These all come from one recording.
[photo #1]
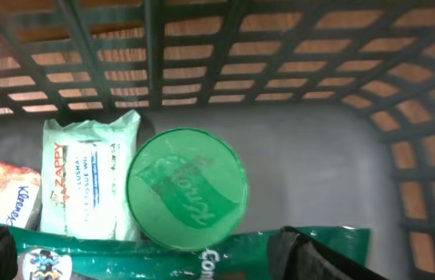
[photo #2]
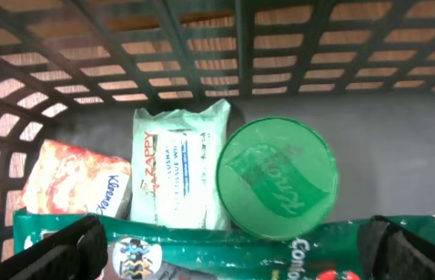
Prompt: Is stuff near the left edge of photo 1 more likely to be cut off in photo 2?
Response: no

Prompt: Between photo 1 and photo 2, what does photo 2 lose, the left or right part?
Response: right

